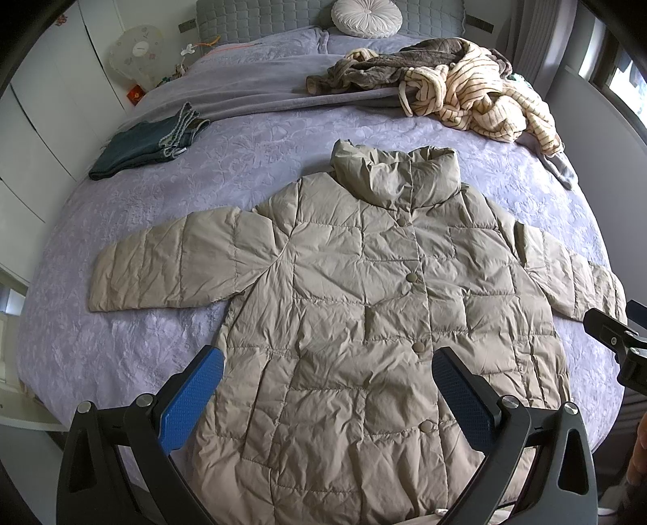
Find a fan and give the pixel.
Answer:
[137, 50]

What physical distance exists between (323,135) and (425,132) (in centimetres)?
26.0

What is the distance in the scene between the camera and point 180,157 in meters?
0.505

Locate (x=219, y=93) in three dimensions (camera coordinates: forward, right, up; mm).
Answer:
(597, -340, 588)

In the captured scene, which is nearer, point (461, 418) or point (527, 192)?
point (461, 418)

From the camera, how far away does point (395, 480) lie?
0.619 feet

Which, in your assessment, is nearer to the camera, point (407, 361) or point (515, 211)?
point (407, 361)

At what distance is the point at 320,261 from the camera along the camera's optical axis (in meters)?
0.347

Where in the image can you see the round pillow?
(366, 17)

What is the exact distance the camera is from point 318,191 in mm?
379

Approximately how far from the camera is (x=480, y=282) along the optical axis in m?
0.312

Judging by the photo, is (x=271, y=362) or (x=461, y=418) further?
(x=271, y=362)

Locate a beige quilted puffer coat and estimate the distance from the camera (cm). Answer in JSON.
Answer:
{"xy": [364, 306], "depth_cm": 31.5}

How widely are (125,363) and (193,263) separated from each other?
208 millimetres

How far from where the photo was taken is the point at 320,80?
54.4cm

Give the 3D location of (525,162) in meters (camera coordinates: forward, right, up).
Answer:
(0.460, 0.544, 0.303)

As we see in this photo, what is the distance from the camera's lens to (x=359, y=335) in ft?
0.966

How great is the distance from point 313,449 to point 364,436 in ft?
0.188

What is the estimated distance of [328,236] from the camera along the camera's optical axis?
1.197 ft

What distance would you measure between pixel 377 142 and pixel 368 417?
0.510 m
